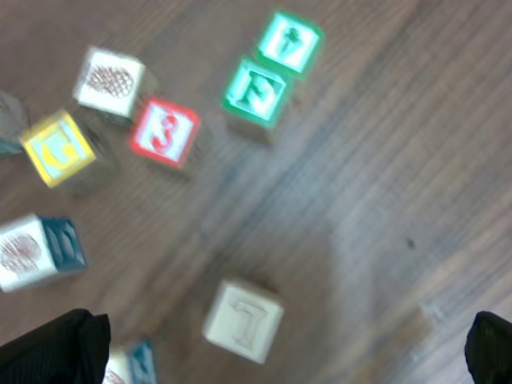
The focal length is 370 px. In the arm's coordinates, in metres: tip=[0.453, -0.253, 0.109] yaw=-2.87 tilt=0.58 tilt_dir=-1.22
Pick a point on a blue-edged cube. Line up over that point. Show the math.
Blue-edged cube: pixel (34, 252)
Where the gripper would land: (283, 286)
Error right in the image: about -0.127 m
Error up in the image: about 0.018 m
Image right, in the arm's axes = (cos(yaw), sin(yaw)) = (cos(-2.87), sin(-2.87)) = (-0.963, -0.268)
Image up, in the arm's axes = (-sin(yaw), cos(yaw)) = (0.268, -0.963)
Move = error right * image right + error up * image up = -0.127 * (-0.963, -0.268) + 0.018 * (0.268, -0.963) = (0.127, 0.017) m
Target = tip + move = (0.453, -0.253) + (0.127, 0.017) = (0.580, -0.236) m
Length of the move = sqrt(0.127^2 + 0.017^2) = 0.128 m
Already lined up (within 0.02 m)? 0.128 >= 0.02, so no
